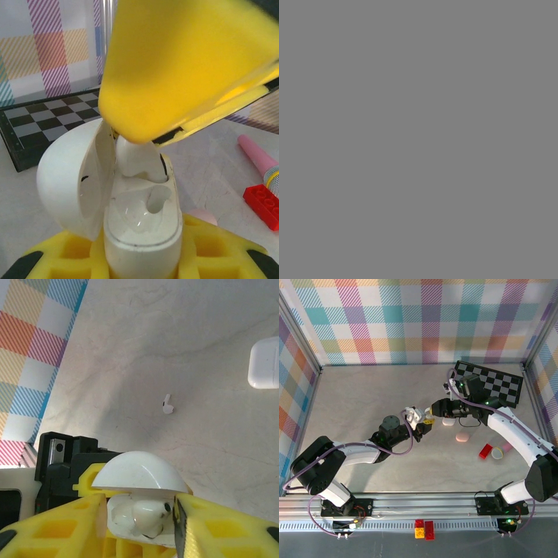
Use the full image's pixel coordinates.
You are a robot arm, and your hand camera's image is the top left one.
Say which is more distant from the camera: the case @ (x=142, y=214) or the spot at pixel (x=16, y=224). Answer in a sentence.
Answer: It's the spot at pixel (x=16, y=224).
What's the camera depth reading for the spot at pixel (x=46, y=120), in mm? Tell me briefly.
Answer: Approximately 443 mm.
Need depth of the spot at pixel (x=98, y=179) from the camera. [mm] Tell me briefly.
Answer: Looks like 65 mm.
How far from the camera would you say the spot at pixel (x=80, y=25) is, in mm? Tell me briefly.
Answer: Estimated at 648 mm.
